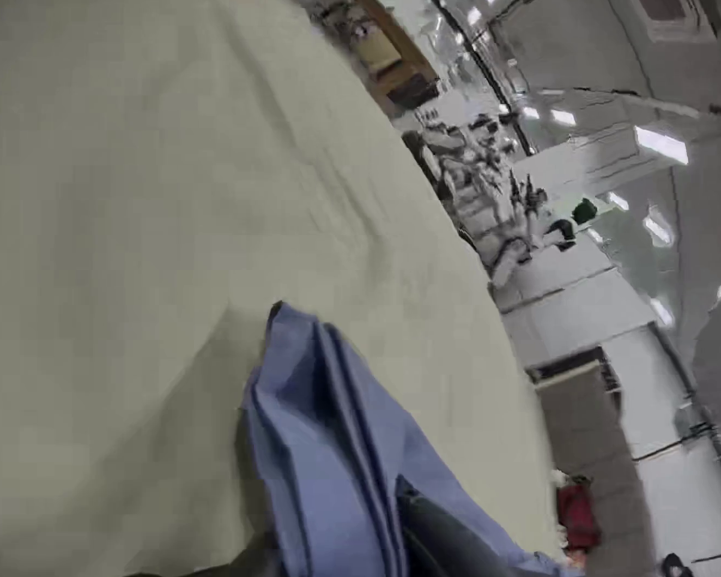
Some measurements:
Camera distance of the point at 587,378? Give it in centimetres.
Estimated at 120 cm.

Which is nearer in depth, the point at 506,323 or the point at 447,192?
Pretty sure it's the point at 506,323.

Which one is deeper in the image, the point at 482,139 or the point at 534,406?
That's the point at 482,139.

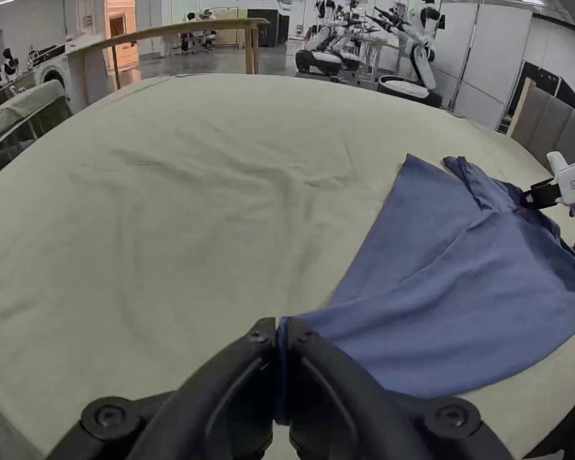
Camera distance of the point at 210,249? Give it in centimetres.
Estimated at 23 cm.

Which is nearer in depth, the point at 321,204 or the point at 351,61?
Pretty sure it's the point at 321,204.

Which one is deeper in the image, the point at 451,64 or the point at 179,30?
That's the point at 451,64.

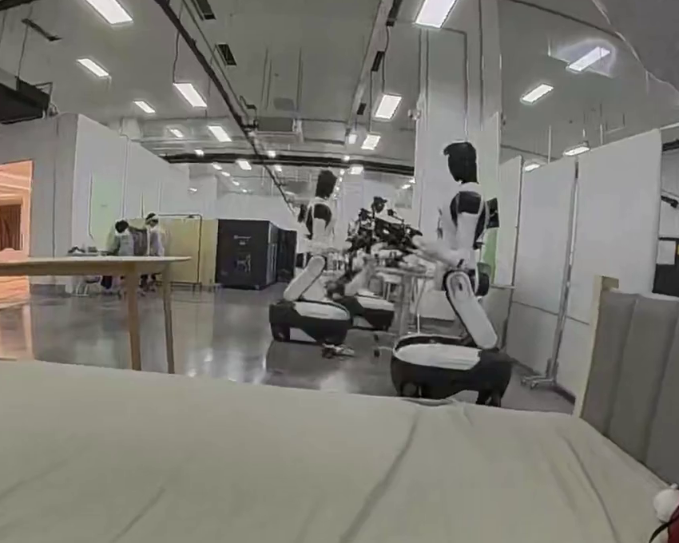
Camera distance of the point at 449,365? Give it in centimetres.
Estimated at 247 cm.

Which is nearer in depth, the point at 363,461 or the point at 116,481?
Pretty sure it's the point at 116,481.

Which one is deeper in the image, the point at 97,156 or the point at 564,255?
That's the point at 97,156.

